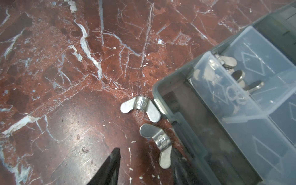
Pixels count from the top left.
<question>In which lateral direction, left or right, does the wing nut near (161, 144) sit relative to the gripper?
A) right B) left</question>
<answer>A</answer>
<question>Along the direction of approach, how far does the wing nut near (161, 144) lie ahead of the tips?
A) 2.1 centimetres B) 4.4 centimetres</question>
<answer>A</answer>
